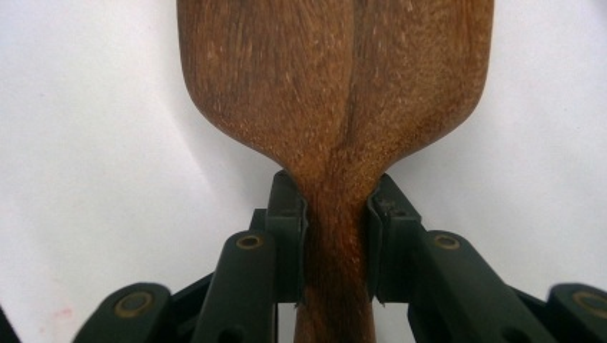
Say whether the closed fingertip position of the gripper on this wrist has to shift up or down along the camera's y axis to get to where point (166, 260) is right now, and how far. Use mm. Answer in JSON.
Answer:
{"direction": "down", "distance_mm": 26}

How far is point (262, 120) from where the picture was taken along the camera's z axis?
2.63 inches

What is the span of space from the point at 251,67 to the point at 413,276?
0.056m

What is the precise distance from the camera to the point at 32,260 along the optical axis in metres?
0.111

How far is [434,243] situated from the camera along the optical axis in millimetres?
65

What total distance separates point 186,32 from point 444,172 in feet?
0.308

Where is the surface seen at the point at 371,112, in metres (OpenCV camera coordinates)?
(0.014, -0.012, 0.065)

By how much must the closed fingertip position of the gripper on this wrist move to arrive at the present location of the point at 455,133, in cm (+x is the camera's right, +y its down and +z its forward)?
(4.7, -2.0, 0.0)

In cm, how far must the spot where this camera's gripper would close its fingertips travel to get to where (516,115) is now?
7.4

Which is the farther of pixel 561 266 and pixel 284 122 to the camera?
pixel 561 266

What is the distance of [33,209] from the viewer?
0.111m

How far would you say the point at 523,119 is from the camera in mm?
113

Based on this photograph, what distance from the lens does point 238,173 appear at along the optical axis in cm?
11.2

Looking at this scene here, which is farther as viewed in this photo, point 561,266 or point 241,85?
point 561,266

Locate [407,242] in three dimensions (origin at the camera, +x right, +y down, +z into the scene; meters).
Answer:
(0.023, 0.015, 0.067)

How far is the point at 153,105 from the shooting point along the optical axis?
11.2 centimetres

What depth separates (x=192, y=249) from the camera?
111mm

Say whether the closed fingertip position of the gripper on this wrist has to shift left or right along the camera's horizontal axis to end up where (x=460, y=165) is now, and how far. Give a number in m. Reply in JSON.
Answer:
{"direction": "right", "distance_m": 0.048}

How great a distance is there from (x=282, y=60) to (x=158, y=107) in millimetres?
68

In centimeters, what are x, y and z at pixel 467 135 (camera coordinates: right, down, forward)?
(6.0, -1.3, 11.3)

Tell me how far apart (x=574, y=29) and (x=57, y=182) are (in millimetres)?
197

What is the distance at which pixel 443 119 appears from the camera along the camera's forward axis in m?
0.067

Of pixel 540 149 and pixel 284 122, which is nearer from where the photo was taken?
pixel 284 122

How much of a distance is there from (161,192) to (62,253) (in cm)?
4.2

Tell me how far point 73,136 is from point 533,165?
0.548ft
